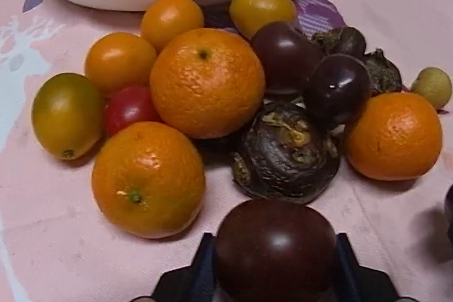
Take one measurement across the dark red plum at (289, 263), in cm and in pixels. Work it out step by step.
True size: about 3.8 cm
Edges: (215, 260), (334, 265)
Size in pixels = sqrt((334 - 215)^2 + (265 - 260)^2) = 119 px
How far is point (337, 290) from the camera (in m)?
0.10
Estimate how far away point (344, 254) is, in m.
0.10
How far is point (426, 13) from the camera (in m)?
0.27
